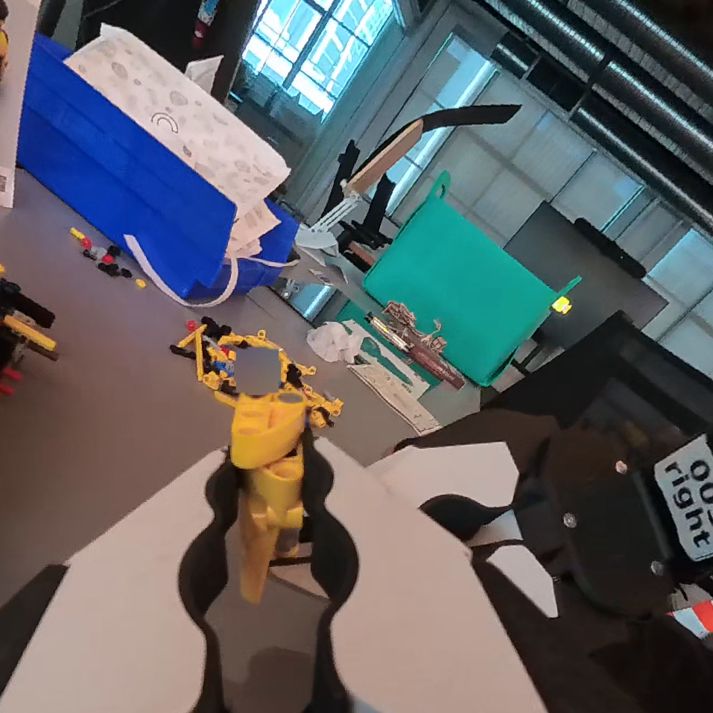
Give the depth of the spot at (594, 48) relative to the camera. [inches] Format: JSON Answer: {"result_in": 224.6}
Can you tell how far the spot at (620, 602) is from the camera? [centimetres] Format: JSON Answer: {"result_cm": 20.7}
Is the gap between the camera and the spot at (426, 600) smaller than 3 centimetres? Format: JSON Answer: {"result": false}
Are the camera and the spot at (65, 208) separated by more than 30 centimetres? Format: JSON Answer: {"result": true}
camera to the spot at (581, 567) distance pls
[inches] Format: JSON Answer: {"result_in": 8.2}
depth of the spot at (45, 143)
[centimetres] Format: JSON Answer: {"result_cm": 60.1}
